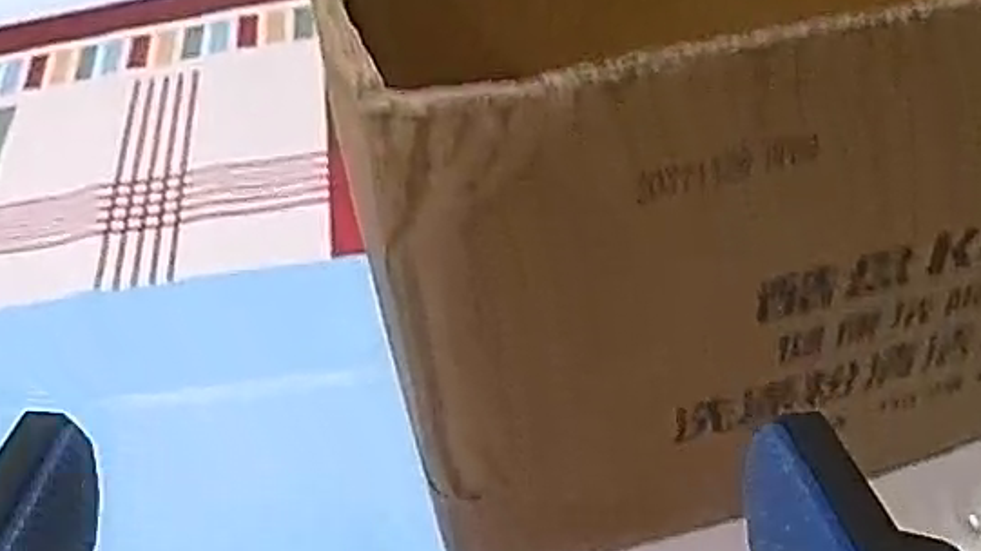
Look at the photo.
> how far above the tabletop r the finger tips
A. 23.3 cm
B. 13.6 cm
B
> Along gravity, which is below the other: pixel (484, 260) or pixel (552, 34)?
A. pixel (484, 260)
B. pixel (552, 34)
B
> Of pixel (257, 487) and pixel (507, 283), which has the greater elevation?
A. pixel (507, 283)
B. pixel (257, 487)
A
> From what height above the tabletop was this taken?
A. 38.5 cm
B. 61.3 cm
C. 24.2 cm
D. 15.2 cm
C
